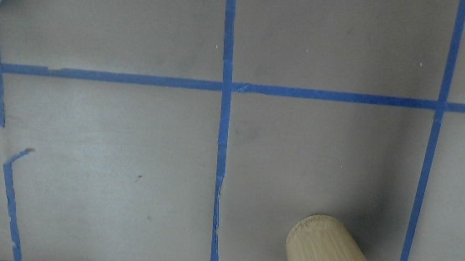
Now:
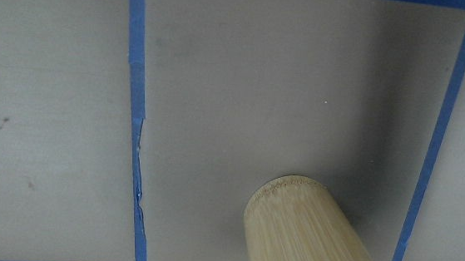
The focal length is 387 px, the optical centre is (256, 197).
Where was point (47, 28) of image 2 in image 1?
[172, 124]
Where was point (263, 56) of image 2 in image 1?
[300, 139]
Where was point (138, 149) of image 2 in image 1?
[219, 195]
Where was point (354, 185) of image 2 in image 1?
[363, 222]
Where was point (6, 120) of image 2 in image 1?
[140, 176]
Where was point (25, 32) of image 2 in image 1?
[159, 126]
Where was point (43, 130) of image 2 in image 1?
[161, 183]
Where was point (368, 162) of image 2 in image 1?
[372, 206]
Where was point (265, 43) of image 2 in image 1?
[302, 131]
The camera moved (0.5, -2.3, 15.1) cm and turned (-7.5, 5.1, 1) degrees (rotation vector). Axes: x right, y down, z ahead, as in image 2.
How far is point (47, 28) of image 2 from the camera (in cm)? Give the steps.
Match in image 1: (172, 124)
Lens distortion: small
Without the rotation = (172, 124) rotated by (7.5, -5.1, -1) degrees = (130, 69)
Shift in x = 130 - 47 = 83 px
Pixels from centre = 130 - 256 = -126 px
Depth = (focal length * move right - pixels from centre * move ahead) / shift = (387 * 0.5 - (-126) * 15.1) / 83 = (193.5 - (-1902.6)) / 83 = 2096.1 / 83 = 25.3 cm
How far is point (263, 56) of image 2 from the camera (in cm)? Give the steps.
Match in image 1: (300, 139)
Lens distortion: small
Without the rotation = (300, 139) rotated by (7.5, -5.1, -1) degrees = (265, 86)
Shift in y = 86 - 56 = 30 px
Pixels from centre = 86 - 197 = -111 px
Depth = (focal length * move down - pixels from centre * move ahead) / shift = (387 * (-2.3) - (-111) * 15.1) / 30 = (-890.1 - (-1676.1)) / 30 = 786 / 30 = 26.2 cm
